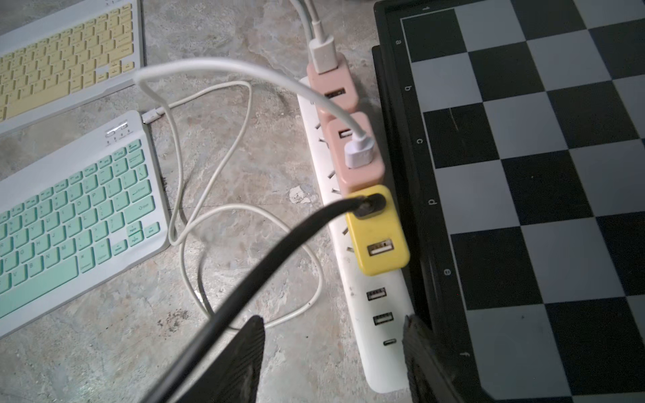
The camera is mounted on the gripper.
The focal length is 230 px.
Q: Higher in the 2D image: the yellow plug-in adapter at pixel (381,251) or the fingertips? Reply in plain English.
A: In the 2D image, the yellow plug-in adapter at pixel (381,251) appears higher than the fingertips.
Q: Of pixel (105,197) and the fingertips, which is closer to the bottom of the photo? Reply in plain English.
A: The fingertips are nearer the bottom of the photo than pixel (105,197).
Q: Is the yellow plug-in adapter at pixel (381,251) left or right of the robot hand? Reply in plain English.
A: The yellow plug-in adapter? right.
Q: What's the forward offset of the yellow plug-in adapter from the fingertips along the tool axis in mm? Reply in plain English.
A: 28 millimeters.
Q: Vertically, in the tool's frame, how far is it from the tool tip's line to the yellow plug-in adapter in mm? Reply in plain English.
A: 16 millimeters up in the tool frame.
